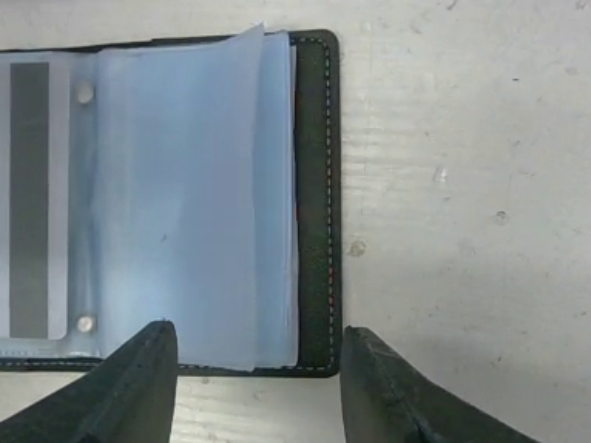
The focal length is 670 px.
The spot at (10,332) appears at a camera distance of 0.206 m.
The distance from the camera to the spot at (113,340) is 0.203 m.
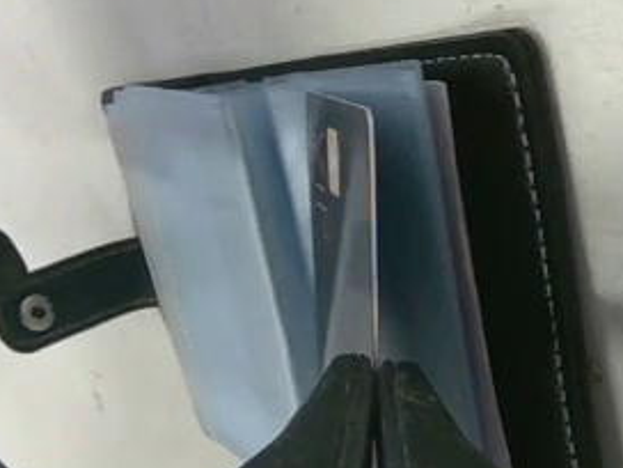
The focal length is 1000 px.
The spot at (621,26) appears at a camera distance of 0.130 m.
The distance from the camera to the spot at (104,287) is 0.284 m.
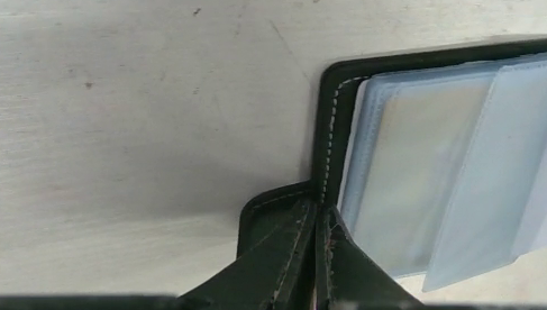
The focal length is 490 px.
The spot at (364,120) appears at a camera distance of 0.131 m.
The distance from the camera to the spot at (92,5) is 0.095 m.
